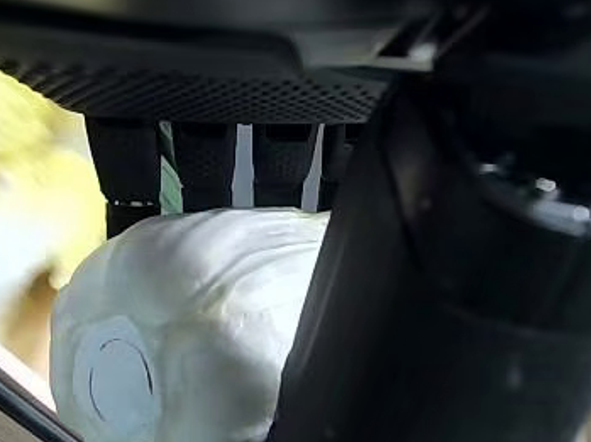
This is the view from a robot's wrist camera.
* **further back: the spot at (557,361) or the spot at (136,281):** the spot at (136,281)
* **camera-to-spot at (112,166) distance:** 5.4 inches
* **camera-to-spot at (522,424) distance:** 2.1 inches
* **range to the spot at (383,221):** 2.0 inches
